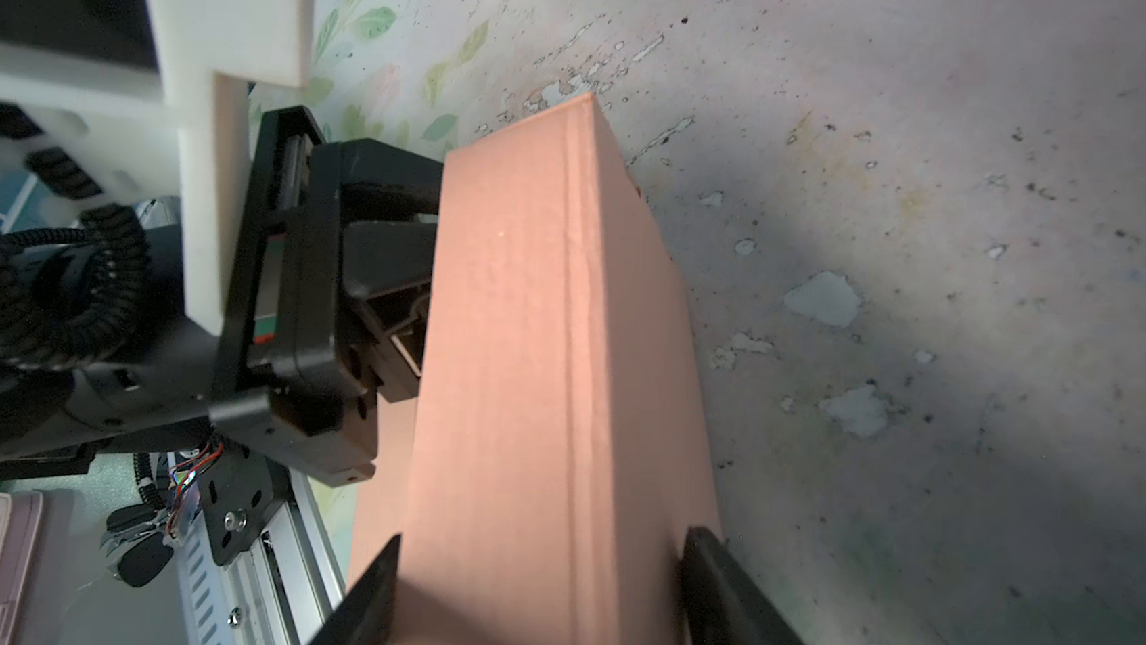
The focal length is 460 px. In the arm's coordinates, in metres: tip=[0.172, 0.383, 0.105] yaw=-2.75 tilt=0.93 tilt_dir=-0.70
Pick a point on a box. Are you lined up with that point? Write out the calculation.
Box: at (560, 490)
Where the gripper would land if it went straight down: (537, 556)
Offset right in the picture ≈ 0.017 m
Offset up in the picture ≈ 0.013 m
Picture right, in the arm's axes = (cos(yaw), sin(yaw)) = (cos(-2.75), sin(-2.75)) = (-0.924, -0.382)
Picture up, in the arm's axes = (-sin(yaw), cos(yaw)) = (0.382, -0.924)
Move = offset right × picture right + offset up × picture up = 0.017 × (-0.924, -0.382) + 0.013 × (0.382, -0.924) = (-0.011, -0.019) m
Target = tip + move = (0.172, 0.383) + (-0.011, -0.019) = (0.161, 0.364) m
Distance to move = √((-0.011)² + (-0.019)²) = 0.022 m
Lined up (within 0.02 m)? 0.022 ≥ 0.02, so no
